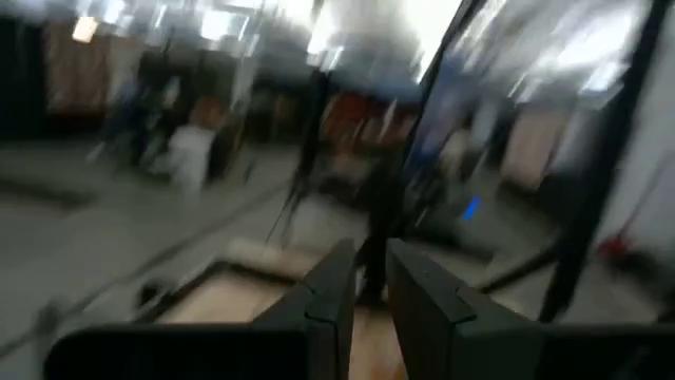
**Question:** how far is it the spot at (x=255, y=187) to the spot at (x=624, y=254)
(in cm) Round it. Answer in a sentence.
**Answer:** The spot at (x=624, y=254) lies at a distance from the spot at (x=255, y=187) of about 434 cm.

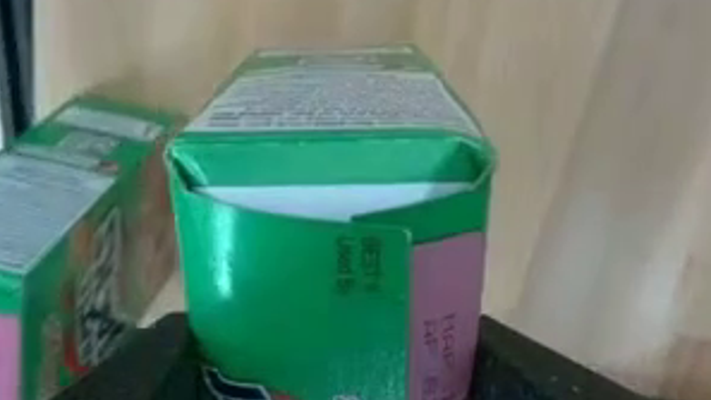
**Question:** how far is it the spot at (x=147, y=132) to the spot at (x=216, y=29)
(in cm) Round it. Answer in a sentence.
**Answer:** The spot at (x=216, y=29) lies at a distance from the spot at (x=147, y=132) of about 4 cm.

